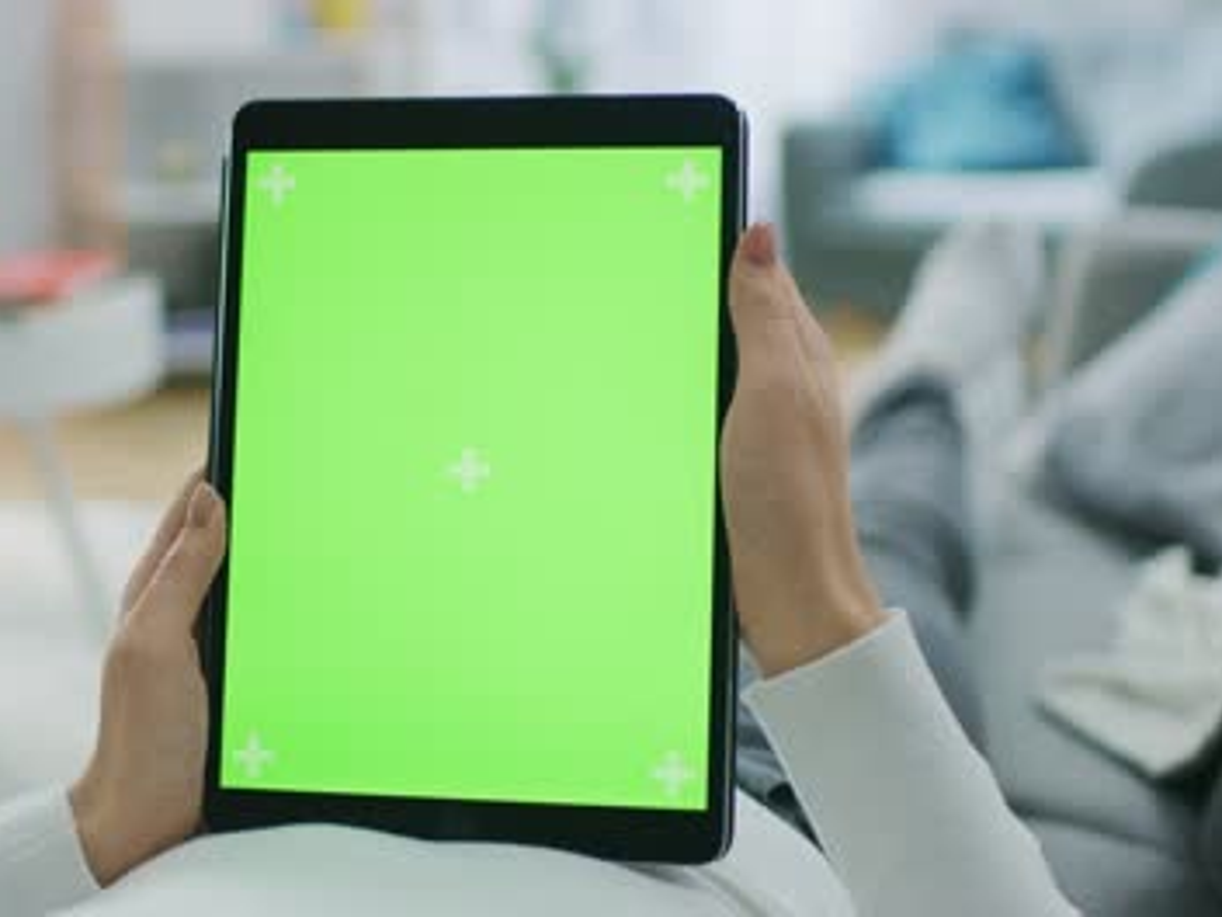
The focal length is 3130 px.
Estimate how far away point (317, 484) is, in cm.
112.9
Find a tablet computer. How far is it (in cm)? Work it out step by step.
Position in the image: (480, 474)
Opposite edges: (473, 835), (480, 105)
Size in the image = sqrt((480 - 473)^2 + (835 - 105)^2) = 730 px
Real size: about 26.2 cm
Distance from the camera = focal length * real size / size in the image = 3130 * 26.2 / 730 = 112.3 cm
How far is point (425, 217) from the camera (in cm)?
113.0
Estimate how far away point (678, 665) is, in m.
1.112
